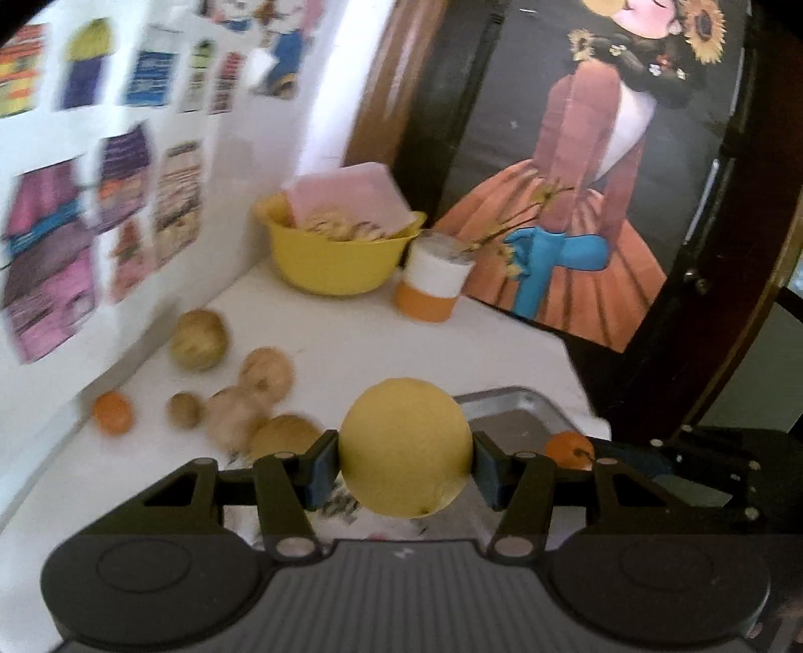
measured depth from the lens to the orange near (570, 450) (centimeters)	17.5
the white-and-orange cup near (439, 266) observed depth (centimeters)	43.5
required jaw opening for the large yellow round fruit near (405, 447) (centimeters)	4.8
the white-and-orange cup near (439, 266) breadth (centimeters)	7.6
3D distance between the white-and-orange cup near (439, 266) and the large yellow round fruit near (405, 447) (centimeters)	34.1
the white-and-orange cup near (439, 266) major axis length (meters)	0.114
